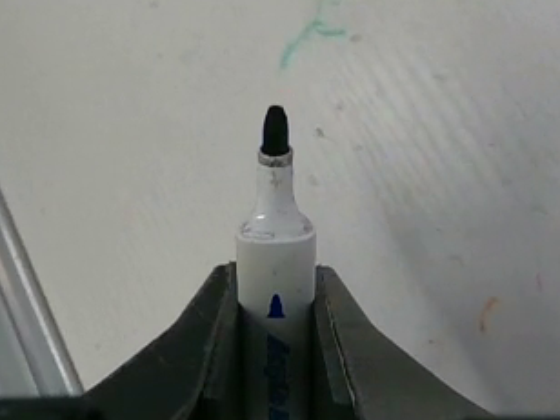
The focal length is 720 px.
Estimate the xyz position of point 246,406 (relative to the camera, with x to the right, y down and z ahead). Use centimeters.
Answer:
(-0.6, 3.4, 12.7)

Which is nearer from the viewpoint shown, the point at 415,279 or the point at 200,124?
the point at 415,279

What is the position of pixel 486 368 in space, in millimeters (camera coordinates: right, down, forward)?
(54, 41, 189)

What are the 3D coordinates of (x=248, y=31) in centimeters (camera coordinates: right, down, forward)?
(-1.0, -5.8, 22.8)

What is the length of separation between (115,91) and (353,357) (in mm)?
190

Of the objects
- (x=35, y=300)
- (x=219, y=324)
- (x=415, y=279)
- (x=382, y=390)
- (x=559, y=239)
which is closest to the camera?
(x=382, y=390)

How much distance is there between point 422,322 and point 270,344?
0.287ft

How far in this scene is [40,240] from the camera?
0.923ft

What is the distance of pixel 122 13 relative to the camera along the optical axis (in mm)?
258

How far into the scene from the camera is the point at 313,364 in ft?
0.409

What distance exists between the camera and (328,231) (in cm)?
21.4

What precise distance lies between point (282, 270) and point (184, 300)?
13.2 cm

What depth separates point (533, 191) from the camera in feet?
0.597

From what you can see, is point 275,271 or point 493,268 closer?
point 275,271

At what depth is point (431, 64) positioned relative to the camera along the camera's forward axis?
19.6cm

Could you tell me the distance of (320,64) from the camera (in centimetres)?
21.4

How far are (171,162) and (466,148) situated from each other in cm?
10.3

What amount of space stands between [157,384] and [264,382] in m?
0.042

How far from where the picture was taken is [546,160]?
0.590 ft

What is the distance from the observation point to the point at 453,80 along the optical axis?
19.3cm

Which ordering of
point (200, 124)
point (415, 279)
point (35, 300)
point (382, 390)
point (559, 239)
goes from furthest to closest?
point (35, 300), point (200, 124), point (415, 279), point (559, 239), point (382, 390)

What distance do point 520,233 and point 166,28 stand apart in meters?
0.138

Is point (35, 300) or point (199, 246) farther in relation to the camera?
point (35, 300)
